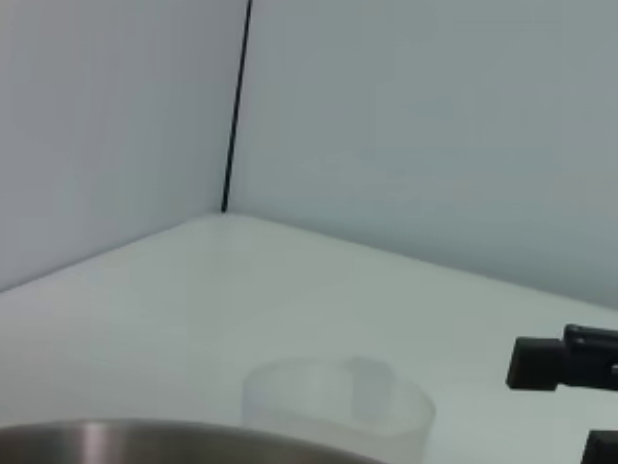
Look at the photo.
1. how about point (161, 36), is it farther than 1800mm from the camera
no
2. how about point (3, 287), is it farther than 1000mm from the camera
no
3. how about point (474, 220), is it farther than 500mm from the camera
yes
4. how about point (232, 299), is it farther than 1900mm from the camera
no
5. how about point (585, 375), is it farther than 260mm from the camera
yes
6. how about point (598, 291), is it farther than 2000mm from the camera
no
